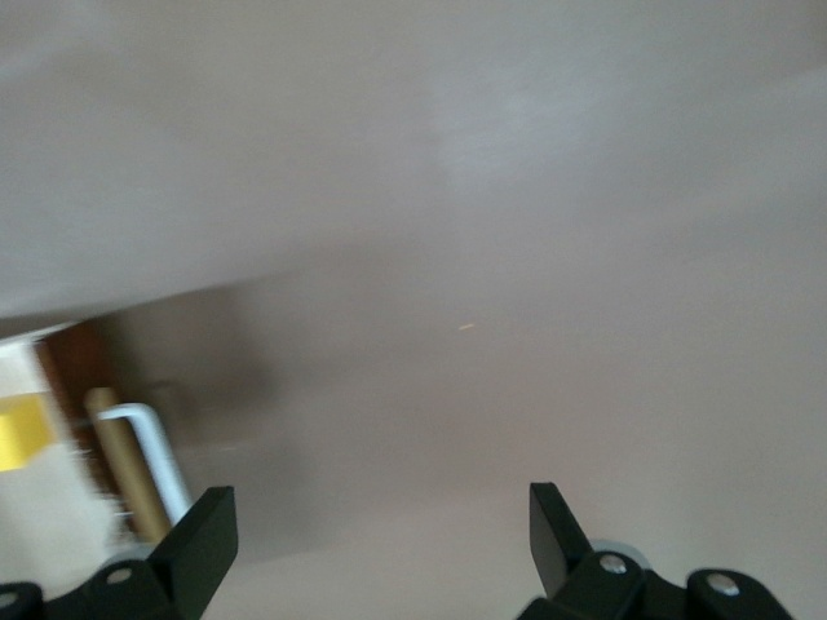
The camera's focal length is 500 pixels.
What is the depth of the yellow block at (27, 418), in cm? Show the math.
Physical size ≈ 5.9 cm
Edge pixels: (27, 394), (27, 463)
Size in the image = 463 − 394 = 69 px
Depth = focal length × physical size / size in the image = 500 × 5.9 / 69 = 42.8 cm
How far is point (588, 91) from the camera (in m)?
0.507
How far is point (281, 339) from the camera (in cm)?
56.4
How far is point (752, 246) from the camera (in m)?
0.548
